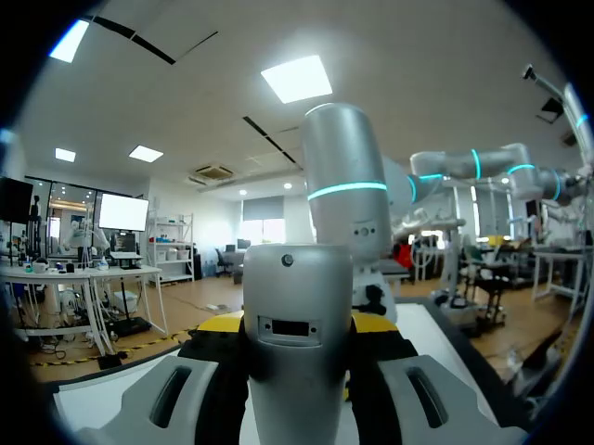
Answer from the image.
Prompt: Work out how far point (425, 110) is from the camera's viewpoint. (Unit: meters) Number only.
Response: 1.85

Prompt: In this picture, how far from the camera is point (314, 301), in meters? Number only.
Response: 0.07

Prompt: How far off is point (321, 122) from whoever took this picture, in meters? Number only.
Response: 0.20

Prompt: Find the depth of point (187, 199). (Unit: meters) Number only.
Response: 4.66

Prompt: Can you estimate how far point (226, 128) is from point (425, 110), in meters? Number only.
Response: 2.77

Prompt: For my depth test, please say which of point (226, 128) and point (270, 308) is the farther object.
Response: point (226, 128)

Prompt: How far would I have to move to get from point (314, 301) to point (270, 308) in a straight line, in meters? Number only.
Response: 0.02

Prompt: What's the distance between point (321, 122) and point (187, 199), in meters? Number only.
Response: 5.49

